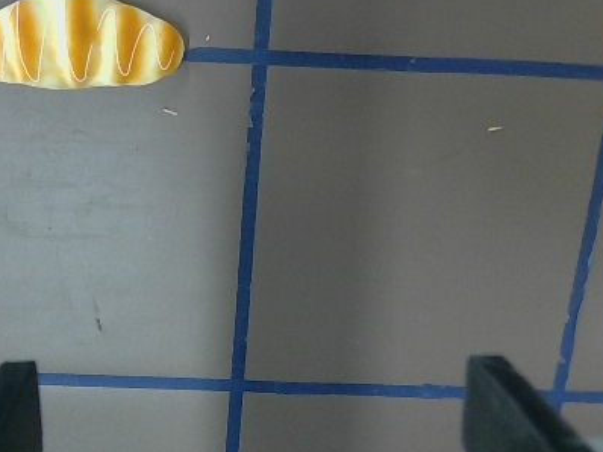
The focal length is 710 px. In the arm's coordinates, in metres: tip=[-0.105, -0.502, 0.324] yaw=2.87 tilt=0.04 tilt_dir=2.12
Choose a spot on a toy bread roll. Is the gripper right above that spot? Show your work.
Toy bread roll: at (73, 38)
Where the gripper would land: (216, 148)
Error right in the image ≈ -0.084 m
Error up in the image ≈ 0.073 m
Image right, in the arm's axes = (cos(yaw), sin(yaw)) = (cos(2.87), sin(2.87)) = (-0.963, 0.268)
Image up, in the arm's axes = (-sin(yaw), cos(yaw)) = (-0.268, -0.963)
Move = error right × image right + error up × image up = -0.084 × (-0.963, 0.268) + 0.073 × (-0.268, -0.963) = (0.061, -0.093) m
New position = tip + move = (-0.105, -0.502) + (0.061, -0.093) = (-0.044, -0.595) m
Distance to move = √(0.061² + (-0.093)²) = 0.111 m
Lined up (within 0.02 m)? 0.111 ≥ 0.02, so no
